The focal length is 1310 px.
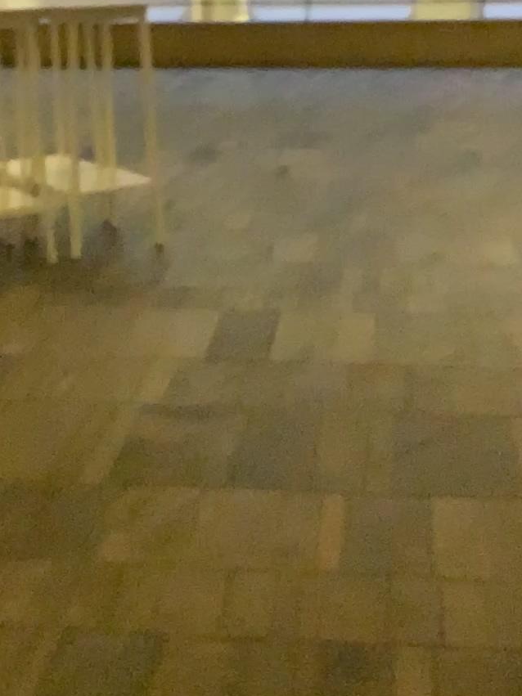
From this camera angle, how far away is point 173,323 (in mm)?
4867

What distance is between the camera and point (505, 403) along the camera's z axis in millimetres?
4246

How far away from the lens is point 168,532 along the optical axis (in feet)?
11.3

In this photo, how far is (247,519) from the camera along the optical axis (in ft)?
11.6

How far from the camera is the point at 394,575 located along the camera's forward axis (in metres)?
3.24

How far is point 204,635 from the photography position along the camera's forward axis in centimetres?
298

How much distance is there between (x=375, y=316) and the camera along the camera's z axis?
4.92m
